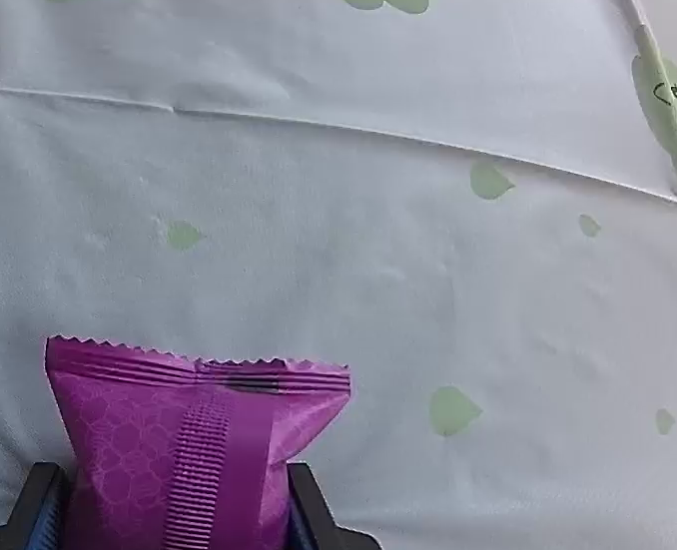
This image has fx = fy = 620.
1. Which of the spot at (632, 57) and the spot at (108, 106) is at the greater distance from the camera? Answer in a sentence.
Of the spot at (632, 57) and the spot at (108, 106), the more distant from the viewpoint is the spot at (632, 57).
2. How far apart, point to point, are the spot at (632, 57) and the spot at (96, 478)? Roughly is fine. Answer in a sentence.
The spot at (96, 478) lies at a distance from the spot at (632, 57) of about 9 in.
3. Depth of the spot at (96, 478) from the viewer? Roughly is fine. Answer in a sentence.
The camera sees the spot at (96, 478) at a depth of 4 in.
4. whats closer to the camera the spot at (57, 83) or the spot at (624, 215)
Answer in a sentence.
Between the spot at (57, 83) and the spot at (624, 215), the lens is nearest to the spot at (57, 83).
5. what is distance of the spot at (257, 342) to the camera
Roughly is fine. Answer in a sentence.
The spot at (257, 342) appears at a camera distance of 5 in.
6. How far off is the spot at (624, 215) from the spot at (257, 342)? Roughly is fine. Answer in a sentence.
Measured point to point, the spot at (257, 342) and the spot at (624, 215) are 5 in apart.
